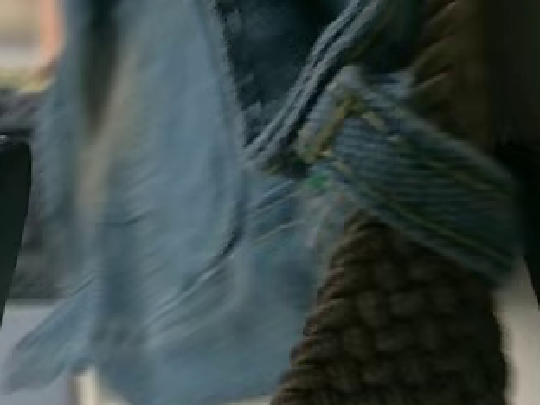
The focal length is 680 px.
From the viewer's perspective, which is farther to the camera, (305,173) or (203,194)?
(203,194)

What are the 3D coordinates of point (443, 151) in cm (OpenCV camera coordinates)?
(1.8, -0.5, 7.1)

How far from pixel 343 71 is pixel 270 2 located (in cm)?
3.9

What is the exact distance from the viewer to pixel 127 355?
0.867 ft

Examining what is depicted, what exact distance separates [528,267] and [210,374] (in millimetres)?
128

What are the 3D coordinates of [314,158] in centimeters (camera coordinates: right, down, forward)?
(0.5, -0.5, 7.9)

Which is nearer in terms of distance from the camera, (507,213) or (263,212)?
(507,213)

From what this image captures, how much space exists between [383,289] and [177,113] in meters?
0.16

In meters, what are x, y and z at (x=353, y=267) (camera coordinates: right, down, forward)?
(0.009, 0.007, 0.075)

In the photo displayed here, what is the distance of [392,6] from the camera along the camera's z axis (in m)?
0.07

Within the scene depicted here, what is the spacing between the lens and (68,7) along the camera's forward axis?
1.070 ft

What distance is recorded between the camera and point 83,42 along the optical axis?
328 millimetres

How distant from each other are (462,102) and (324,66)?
0.02 meters

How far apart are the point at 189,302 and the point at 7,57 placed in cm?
63.5

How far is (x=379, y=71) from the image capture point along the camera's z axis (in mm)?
74

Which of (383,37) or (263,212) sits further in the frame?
(263,212)

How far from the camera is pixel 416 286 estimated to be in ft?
0.24

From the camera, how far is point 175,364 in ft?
0.71

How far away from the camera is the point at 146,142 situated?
248mm

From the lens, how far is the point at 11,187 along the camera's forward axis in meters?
0.09
